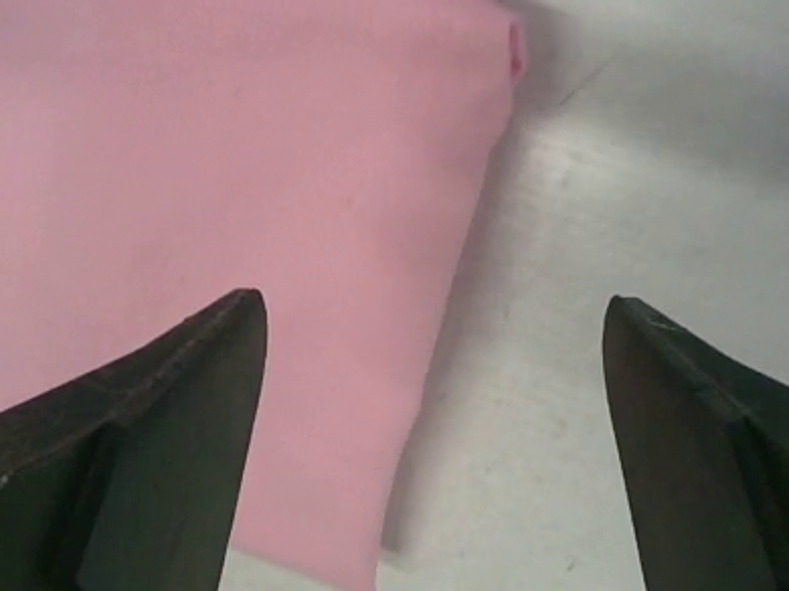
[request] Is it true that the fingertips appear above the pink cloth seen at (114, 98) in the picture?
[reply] no
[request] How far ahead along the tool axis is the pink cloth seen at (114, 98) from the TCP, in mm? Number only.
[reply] 95
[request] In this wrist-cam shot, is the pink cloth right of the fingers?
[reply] no
